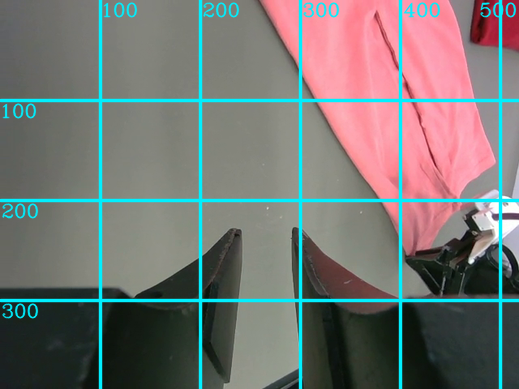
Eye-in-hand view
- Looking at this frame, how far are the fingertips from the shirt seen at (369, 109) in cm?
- approximately 26.9 centimeters
